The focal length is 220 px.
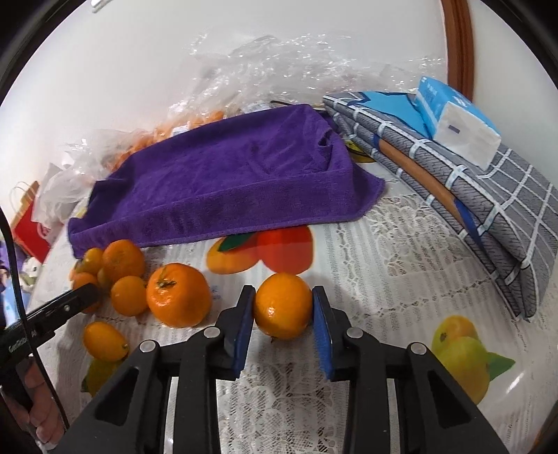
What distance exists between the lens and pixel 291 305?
0.099 meters

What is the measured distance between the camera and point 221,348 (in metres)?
0.071

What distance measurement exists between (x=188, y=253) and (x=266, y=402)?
0.131m

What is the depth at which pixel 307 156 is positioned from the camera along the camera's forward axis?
0.735ft

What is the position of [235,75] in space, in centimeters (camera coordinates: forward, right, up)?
(33.0, -9.5, 32.2)

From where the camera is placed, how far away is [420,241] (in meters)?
0.138

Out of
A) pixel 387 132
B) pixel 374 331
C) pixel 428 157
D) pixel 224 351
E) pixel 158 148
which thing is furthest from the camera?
pixel 158 148

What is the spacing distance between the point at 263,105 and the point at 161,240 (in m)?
0.273

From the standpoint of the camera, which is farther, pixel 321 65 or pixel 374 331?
pixel 321 65

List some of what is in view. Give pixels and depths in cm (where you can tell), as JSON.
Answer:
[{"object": "kumquat", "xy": [104, 342]}, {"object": "stemmed mandarin", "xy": [179, 299], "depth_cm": 10.7}, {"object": "tissue pack", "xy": [457, 122]}, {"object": "orange", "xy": [282, 306], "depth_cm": 9.9}]

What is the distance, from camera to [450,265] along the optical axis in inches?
4.71

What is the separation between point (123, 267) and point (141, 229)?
41 millimetres

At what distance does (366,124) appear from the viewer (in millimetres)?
190

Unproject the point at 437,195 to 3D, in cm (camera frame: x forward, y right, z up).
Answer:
(13.9, 12.6, 3.5)

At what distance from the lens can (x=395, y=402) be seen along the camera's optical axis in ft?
0.250

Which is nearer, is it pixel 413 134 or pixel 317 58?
pixel 413 134

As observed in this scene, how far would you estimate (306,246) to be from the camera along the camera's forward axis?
15.5 cm

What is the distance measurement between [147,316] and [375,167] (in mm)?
255
